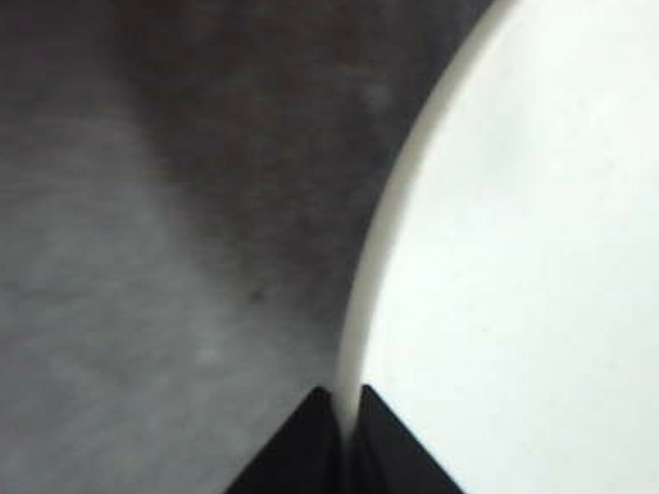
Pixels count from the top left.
Q: depth of the spot at pixel (108, 160)
Reply in plain English.
A: Approximately 197 mm.
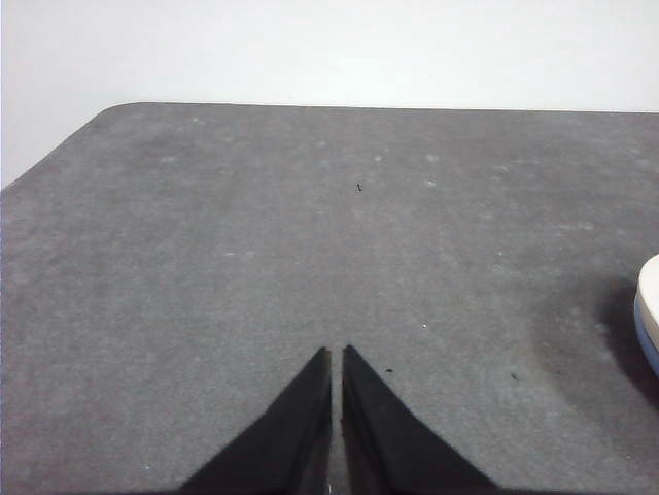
Q: depth of the spot at pixel (595, 373)
Reply in plain English.
A: Approximately 278 mm.
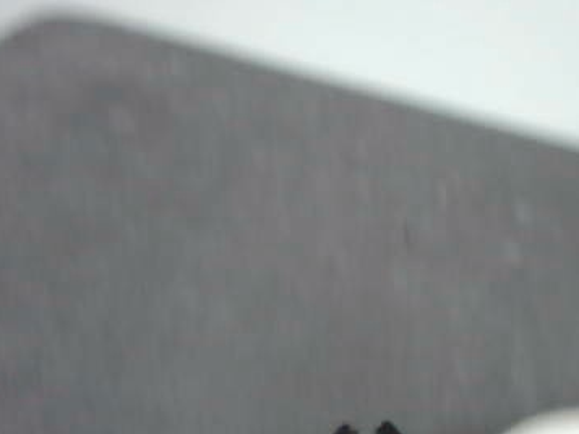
Q: depth of the desk @ (161, 302)
Reply in plain English.
A: Approximately 380 mm.
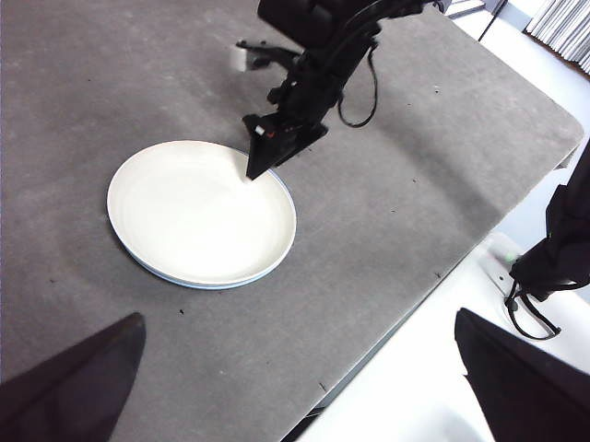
Q: depth of the white plate @ (198, 212)
Reply in plain English.
A: Approximately 487 mm.
